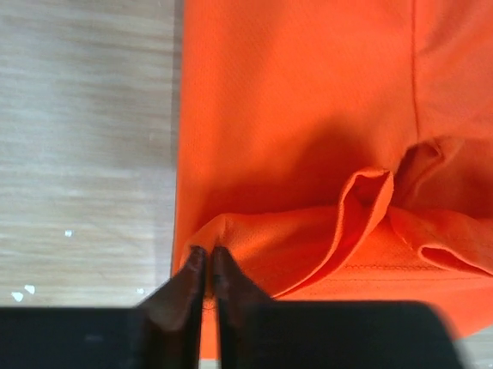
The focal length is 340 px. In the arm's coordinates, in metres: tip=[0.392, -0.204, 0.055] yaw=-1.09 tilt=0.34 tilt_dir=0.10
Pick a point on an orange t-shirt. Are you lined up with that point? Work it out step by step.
Orange t-shirt: at (335, 152)
Where the gripper would land: (205, 219)
Offset right in the image ≈ 0.062 m
Offset up in the image ≈ 0.033 m
Image right, in the arm's axes = (cos(yaw), sin(yaw)) = (cos(-1.09), sin(-1.09)) = (0.462, -0.887)
Image up, in the arm's axes = (-sin(yaw), cos(yaw)) = (0.887, 0.462)
Move = offset right × image right + offset up × image up = 0.062 × (0.462, -0.887) + 0.033 × (0.887, 0.462) = (0.058, -0.040) m
Target = tip + move = (0.392, -0.204) + (0.058, -0.040) = (0.450, -0.244) m
Distance to move = √(0.058² + (-0.040)²) = 0.070 m
Lined up (within 0.02 m)? 0.070 ≥ 0.02, so no
